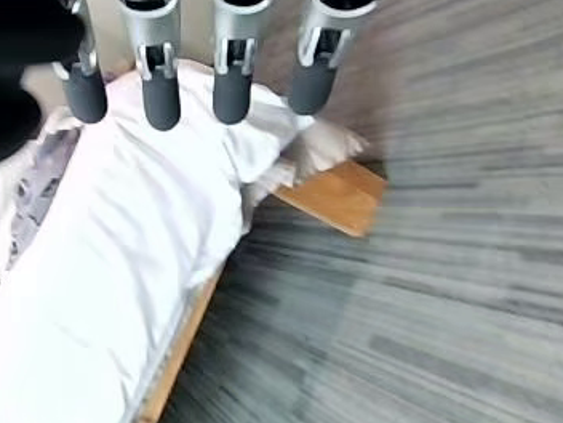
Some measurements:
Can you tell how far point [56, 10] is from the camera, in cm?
~6.1 centimetres
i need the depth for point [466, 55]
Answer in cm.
~109.1 centimetres
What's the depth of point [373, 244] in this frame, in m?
~1.044 metres
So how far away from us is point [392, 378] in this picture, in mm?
~886 millimetres
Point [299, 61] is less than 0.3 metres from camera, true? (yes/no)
yes
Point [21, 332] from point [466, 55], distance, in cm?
~97.1 centimetres
